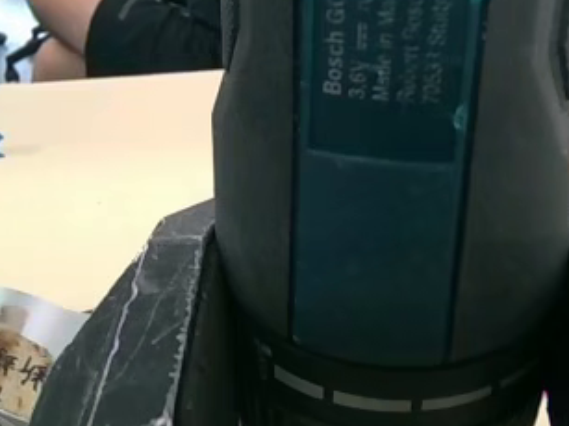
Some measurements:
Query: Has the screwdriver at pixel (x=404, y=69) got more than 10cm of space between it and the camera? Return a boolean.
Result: False
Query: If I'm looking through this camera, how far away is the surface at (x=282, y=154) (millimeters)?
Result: 65mm.
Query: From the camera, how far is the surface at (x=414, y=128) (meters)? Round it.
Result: 0.06m.
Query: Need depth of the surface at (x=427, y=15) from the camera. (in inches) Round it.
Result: 2in.
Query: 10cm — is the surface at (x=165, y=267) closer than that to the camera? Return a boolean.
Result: True
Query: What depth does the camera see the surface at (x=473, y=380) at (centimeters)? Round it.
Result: 7cm.
